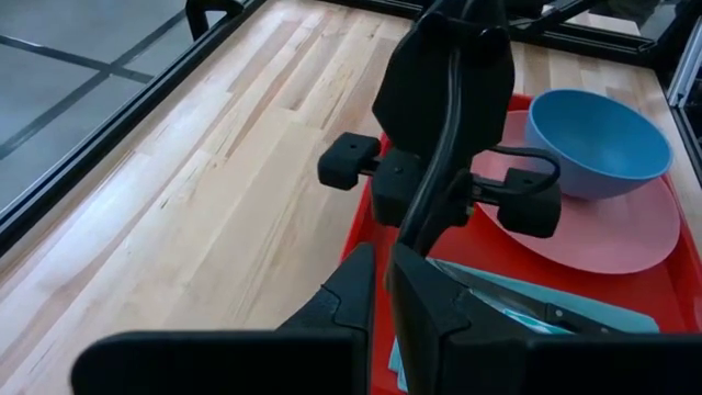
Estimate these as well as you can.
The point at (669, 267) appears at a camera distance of 15.5 inches.
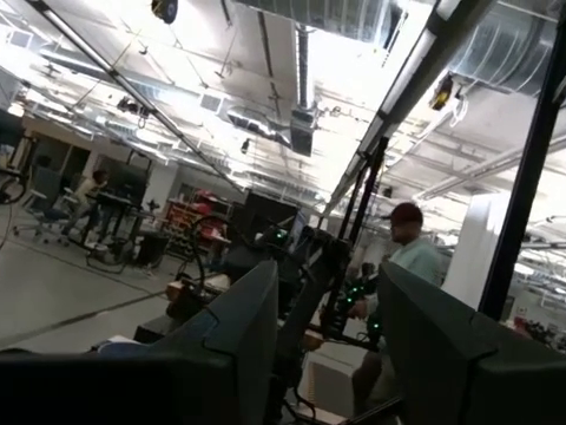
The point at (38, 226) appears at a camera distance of 199.8 inches.
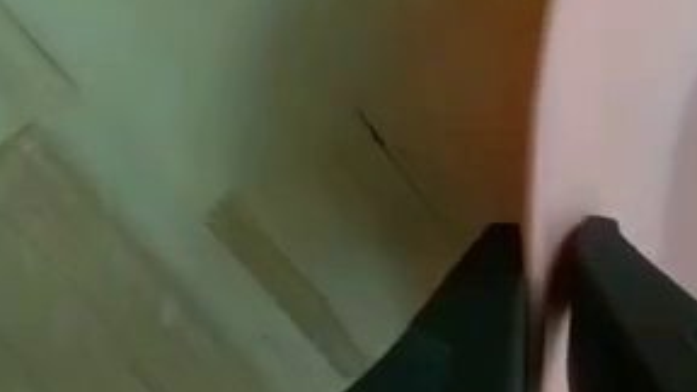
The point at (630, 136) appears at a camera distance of 4.1 inches.
